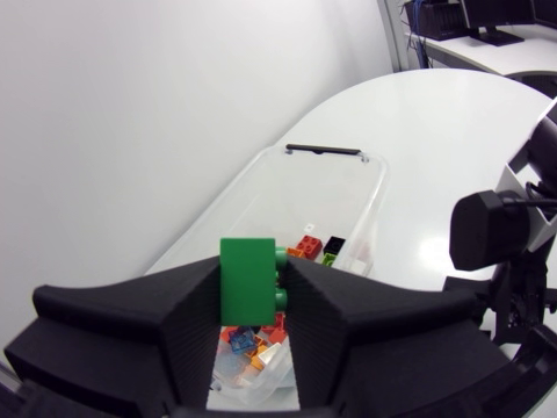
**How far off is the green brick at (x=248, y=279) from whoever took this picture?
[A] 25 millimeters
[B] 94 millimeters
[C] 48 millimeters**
[B] 94 millimeters

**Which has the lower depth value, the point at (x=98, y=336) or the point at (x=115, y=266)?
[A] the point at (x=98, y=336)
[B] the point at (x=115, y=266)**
[A] the point at (x=98, y=336)

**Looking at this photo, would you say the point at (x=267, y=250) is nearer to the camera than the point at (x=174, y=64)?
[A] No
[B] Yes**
[B] Yes

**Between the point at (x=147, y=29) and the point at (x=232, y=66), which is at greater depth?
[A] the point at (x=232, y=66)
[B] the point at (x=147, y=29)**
[A] the point at (x=232, y=66)

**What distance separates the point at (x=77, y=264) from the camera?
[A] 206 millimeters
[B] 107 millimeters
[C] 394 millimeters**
[C] 394 millimeters

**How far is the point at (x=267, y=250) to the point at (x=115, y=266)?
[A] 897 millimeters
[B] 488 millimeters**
[B] 488 millimeters

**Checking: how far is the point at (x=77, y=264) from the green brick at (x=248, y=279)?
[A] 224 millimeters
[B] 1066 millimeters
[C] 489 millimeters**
[C] 489 millimeters

